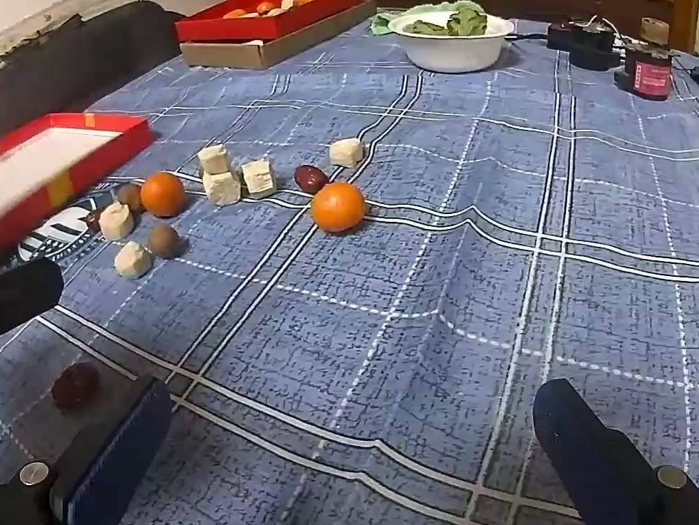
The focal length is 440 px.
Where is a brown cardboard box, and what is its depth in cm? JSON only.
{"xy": [200, 53], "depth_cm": 61.6}
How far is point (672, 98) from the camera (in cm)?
36.8
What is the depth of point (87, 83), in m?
1.14
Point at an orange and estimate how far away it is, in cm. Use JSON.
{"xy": [339, 205], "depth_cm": 24.8}
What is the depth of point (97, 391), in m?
0.20
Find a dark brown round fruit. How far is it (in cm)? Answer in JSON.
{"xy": [78, 385], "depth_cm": 18.8}
